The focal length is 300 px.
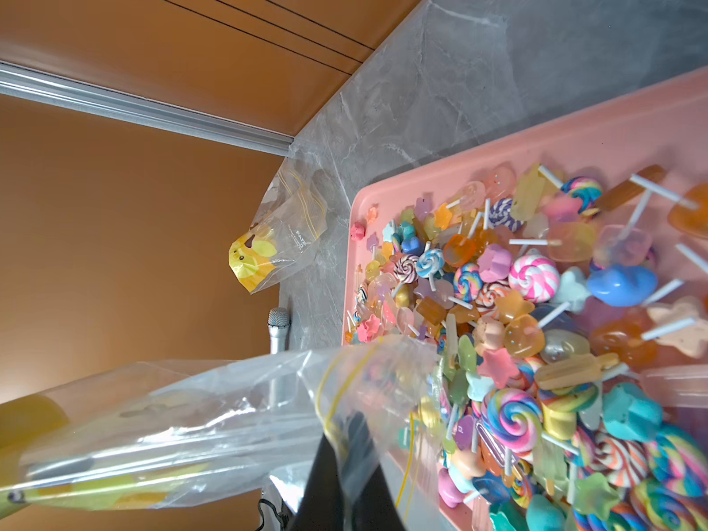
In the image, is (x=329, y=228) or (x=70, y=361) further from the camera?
(x=70, y=361)

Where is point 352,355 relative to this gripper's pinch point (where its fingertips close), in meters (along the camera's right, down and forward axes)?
(0.001, -0.017, 0.016)

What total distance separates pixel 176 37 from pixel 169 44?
0.023m

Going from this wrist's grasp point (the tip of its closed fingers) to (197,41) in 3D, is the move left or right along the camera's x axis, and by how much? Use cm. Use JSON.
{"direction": "left", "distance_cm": 24.3}

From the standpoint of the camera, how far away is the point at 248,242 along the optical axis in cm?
50.6

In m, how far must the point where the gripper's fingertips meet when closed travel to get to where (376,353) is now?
0.025

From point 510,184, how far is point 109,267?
30.37 inches

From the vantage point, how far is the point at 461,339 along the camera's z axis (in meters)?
0.201

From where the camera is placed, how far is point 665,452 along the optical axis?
133mm

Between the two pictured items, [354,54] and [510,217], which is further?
[354,54]

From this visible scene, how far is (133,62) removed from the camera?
1.679 ft

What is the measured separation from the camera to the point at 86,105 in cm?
59.4

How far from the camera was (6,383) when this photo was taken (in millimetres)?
559

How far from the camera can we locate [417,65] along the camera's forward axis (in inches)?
12.72

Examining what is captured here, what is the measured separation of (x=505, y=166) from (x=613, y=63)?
0.238 ft

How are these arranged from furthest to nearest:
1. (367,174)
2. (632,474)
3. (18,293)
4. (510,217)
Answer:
(18,293) > (367,174) > (510,217) > (632,474)

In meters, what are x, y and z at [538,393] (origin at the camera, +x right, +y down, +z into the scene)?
(0.099, 0.064, 0.165)

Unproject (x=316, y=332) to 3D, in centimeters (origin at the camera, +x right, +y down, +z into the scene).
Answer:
(-6.8, 11.1, 53.5)

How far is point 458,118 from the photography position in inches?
10.61

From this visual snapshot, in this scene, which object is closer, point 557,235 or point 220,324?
point 557,235

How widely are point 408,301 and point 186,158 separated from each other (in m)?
0.682

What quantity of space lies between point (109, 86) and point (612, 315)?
853 mm

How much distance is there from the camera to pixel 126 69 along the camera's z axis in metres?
0.533

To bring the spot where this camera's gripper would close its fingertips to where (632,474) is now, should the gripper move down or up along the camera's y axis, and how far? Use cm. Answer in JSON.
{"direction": "down", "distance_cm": 4.1}

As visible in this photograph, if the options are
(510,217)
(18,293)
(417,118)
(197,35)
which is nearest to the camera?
(510,217)

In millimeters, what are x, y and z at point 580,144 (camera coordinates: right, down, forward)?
(135, -67, 179)

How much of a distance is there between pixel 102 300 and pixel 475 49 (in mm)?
787
